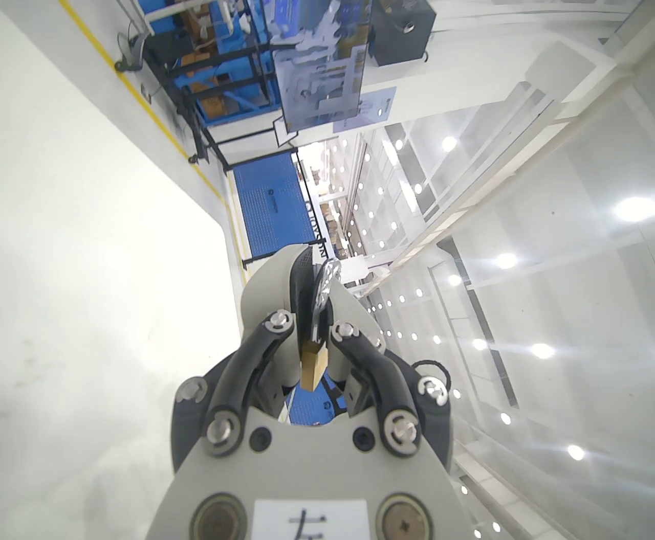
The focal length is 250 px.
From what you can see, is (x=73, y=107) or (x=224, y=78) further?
(x=224, y=78)

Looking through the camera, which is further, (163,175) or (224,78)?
(224,78)

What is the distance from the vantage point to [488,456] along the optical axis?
6.713 meters

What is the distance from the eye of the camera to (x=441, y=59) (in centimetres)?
293.5

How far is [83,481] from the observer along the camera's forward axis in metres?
0.178

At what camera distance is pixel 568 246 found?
205.93 inches

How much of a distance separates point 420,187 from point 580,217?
12.509ft

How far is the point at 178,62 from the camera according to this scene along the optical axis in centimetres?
205.1

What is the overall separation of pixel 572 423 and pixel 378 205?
25.237 ft

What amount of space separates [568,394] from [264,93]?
833.6cm

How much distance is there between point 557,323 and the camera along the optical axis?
5.445 metres

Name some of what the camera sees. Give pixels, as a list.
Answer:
- brass padlock (312, 366)

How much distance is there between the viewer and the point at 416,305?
329.46 inches

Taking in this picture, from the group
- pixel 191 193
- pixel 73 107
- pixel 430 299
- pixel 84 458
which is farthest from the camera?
pixel 430 299

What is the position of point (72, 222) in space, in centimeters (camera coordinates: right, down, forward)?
(-24.6, -4.8, 23.0)

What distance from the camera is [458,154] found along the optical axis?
6253mm

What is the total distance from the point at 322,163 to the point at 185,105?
20.836 feet

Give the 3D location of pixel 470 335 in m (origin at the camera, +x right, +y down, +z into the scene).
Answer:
(4.463, 1.927, 7.058)
